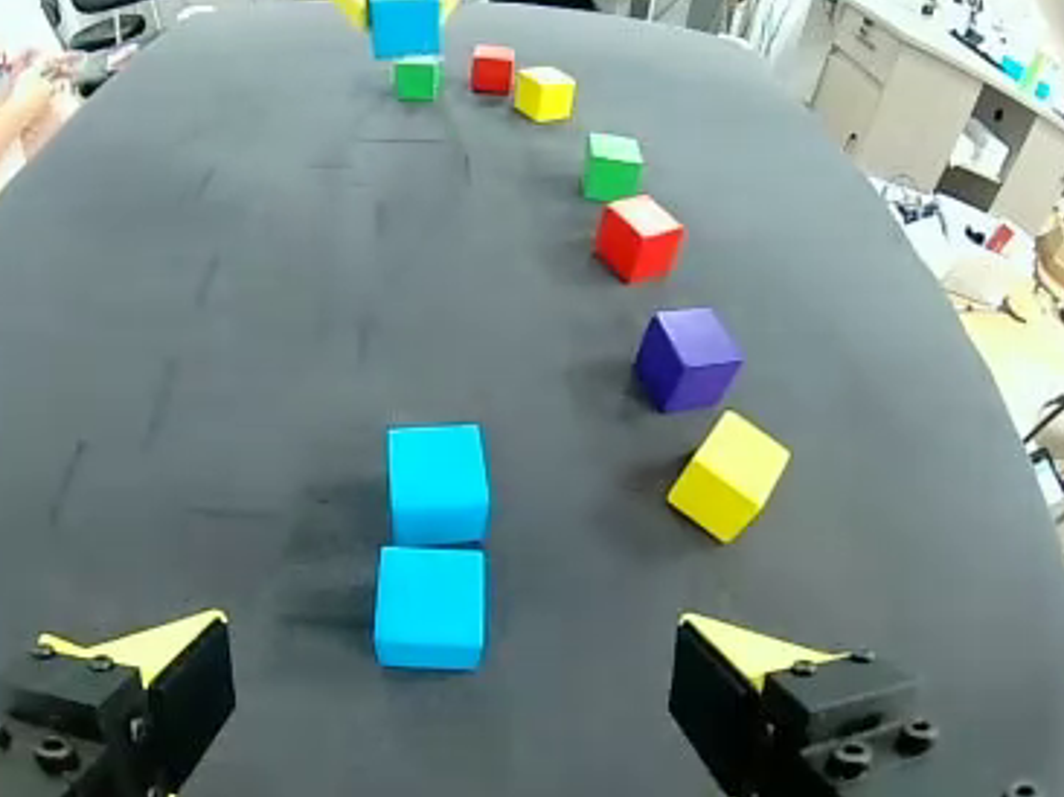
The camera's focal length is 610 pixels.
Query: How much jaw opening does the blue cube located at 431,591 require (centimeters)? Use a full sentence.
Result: The physical width of the blue cube located at 431,591 comes out to 3.1 centimeters.
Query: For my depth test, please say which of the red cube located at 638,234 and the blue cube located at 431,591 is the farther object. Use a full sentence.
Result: Measured from the camera, the farther of the red cube located at 638,234 and the blue cube located at 431,591 is the red cube.
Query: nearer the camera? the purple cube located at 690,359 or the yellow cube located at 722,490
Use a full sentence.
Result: Weighing the purple cube located at 690,359 against the yellow cube located at 722,490 for camera distance, the nearer is the yellow cube.
